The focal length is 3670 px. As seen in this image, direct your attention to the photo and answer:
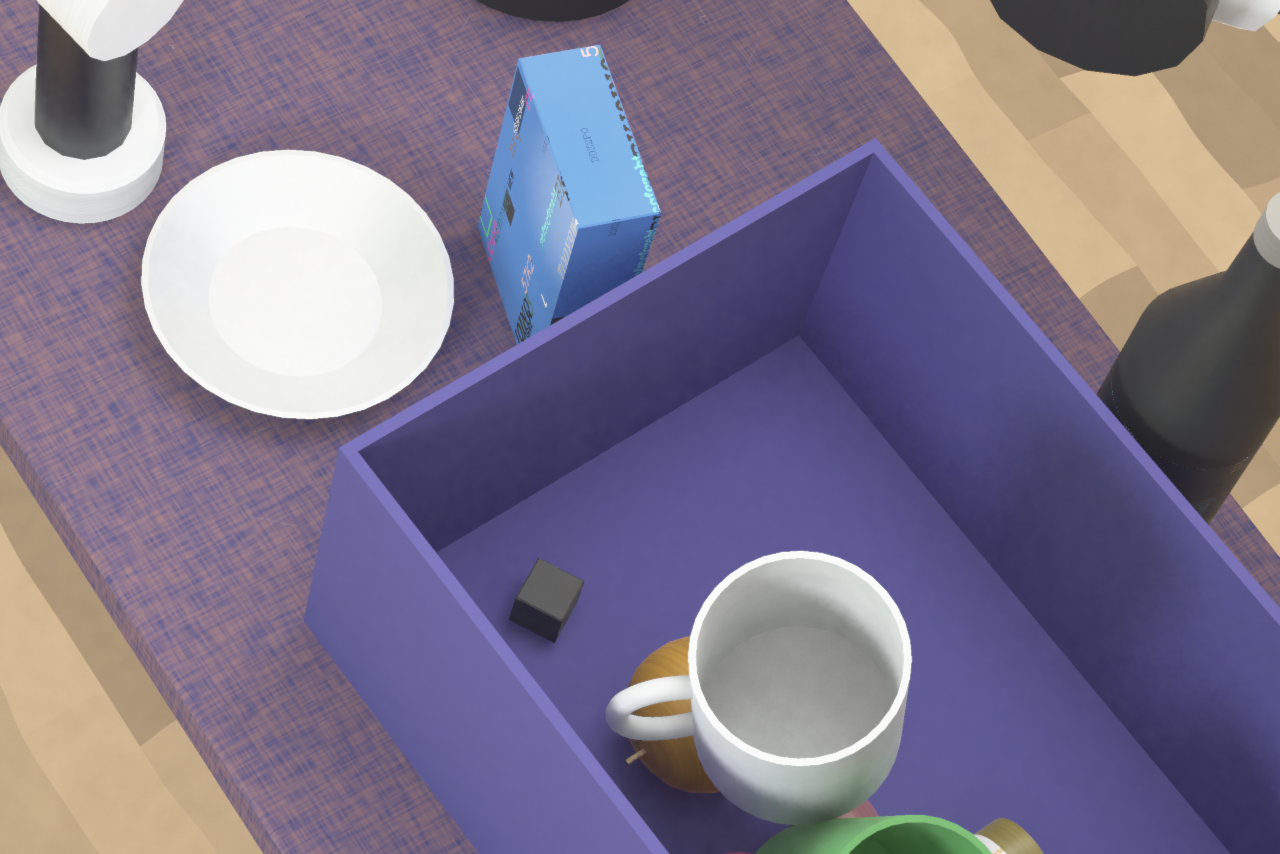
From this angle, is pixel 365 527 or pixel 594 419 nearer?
pixel 365 527

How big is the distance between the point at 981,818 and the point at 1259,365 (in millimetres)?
262

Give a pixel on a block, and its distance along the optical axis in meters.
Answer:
(546, 600), 1.693 meters

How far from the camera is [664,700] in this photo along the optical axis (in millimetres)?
1518

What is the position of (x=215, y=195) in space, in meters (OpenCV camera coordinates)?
(-0.206, -0.112, 1.780)

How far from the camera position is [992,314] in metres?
1.654

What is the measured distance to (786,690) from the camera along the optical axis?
1604mm

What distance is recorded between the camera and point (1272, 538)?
265.5 centimetres

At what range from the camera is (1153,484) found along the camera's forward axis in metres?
1.614

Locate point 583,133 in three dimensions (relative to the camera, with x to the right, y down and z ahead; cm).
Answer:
(-2.6, -13.4, 167.3)

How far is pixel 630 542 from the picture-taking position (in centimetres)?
174.2

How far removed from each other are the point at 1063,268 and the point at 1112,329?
0.060 metres

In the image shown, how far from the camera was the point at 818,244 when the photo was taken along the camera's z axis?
67.82 inches

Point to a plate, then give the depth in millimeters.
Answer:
(297, 284), 1778 millimeters

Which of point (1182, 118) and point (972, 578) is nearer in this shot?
point (972, 578)

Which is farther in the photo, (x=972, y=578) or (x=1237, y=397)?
(x=972, y=578)

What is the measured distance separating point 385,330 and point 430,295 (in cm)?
2.8

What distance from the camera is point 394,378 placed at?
68.70 inches

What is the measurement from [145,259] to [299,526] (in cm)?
15.1
